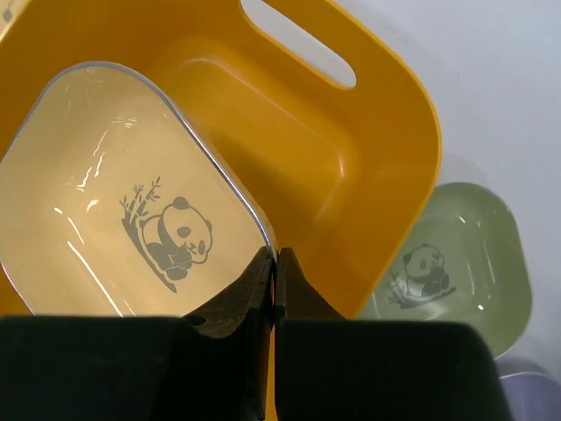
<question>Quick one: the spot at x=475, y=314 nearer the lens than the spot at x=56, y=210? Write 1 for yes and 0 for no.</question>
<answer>0</answer>
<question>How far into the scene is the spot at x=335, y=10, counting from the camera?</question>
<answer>The distance between the lens and the spot at x=335, y=10 is 16.4 centimetres.</answer>
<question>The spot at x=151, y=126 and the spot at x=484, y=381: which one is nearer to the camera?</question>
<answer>Comparing the spot at x=151, y=126 and the spot at x=484, y=381, the smaller distance from the camera belongs to the spot at x=484, y=381.</answer>
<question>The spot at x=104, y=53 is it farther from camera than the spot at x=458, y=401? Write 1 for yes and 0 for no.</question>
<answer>1</answer>
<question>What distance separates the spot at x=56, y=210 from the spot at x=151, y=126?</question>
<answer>distance from the spot at x=56, y=210 to the spot at x=151, y=126 is roughly 7.2 centimetres</answer>
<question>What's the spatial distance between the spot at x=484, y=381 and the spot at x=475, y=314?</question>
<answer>The segment joining the spot at x=484, y=381 and the spot at x=475, y=314 has a length of 31.4 centimetres.</answer>
